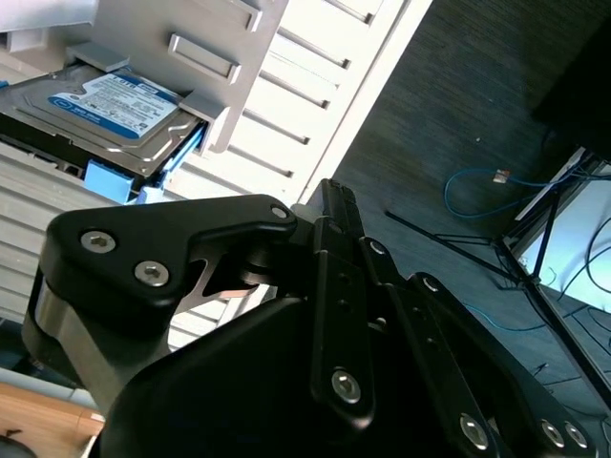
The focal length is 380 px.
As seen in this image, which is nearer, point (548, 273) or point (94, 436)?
point (94, 436)

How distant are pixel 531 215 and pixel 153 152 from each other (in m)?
1.265

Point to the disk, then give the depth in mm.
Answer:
(115, 109), 268 mm

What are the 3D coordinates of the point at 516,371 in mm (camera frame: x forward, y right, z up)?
(92, 52, -36)

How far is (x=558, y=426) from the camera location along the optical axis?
81mm

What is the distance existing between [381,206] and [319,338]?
4.353 ft

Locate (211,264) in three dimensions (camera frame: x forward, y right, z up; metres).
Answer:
(0.100, -0.025, -0.010)

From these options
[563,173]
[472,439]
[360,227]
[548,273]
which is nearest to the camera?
[472,439]

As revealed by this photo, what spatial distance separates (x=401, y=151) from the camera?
125.4cm

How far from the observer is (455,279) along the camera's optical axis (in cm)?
153.4

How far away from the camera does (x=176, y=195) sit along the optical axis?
411 mm

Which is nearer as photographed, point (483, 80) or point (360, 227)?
point (360, 227)

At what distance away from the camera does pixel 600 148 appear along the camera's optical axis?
34.84 inches

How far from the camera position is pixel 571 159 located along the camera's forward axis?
3.258 ft

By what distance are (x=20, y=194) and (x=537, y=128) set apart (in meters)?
1.339

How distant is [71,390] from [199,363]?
3.488 ft

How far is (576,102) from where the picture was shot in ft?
3.325

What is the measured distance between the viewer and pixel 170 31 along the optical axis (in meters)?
0.318
